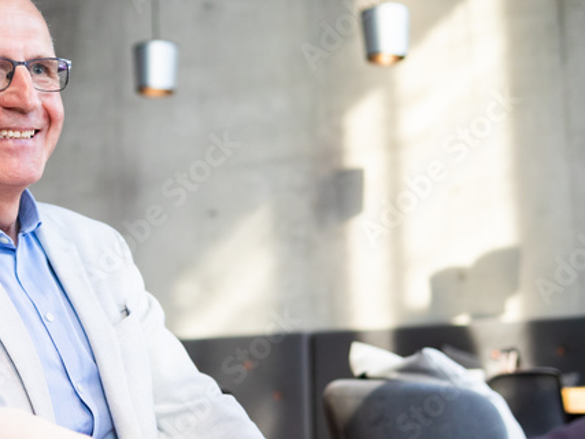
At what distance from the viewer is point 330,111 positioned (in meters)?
5.67

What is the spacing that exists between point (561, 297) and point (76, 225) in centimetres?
392

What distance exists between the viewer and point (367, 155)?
18.3 ft

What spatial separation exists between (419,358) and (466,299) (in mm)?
2567

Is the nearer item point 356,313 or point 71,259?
point 71,259

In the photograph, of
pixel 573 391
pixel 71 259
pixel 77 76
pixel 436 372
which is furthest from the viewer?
pixel 77 76

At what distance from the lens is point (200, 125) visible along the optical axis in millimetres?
5929

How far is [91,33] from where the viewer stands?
6203 mm

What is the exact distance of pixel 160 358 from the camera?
1645mm

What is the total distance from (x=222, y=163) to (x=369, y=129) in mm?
884

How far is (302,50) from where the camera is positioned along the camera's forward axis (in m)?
5.74

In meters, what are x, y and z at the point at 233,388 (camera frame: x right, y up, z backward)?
(-0.32, -0.91, -5.51)

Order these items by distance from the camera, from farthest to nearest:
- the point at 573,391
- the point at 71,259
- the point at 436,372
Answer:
the point at 573,391 > the point at 436,372 > the point at 71,259

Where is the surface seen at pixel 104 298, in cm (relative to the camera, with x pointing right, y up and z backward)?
(-29, -12, -159)

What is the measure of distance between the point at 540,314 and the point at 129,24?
2939 mm

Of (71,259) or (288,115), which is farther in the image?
(288,115)

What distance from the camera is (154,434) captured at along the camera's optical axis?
1.51m

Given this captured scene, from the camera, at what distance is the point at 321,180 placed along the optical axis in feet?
18.6

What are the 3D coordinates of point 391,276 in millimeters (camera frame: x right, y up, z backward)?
(530, -305, -5488)

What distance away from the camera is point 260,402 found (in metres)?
5.40

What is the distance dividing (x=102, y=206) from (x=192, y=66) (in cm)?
100

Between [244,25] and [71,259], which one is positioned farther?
[244,25]

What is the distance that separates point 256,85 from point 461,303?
169cm
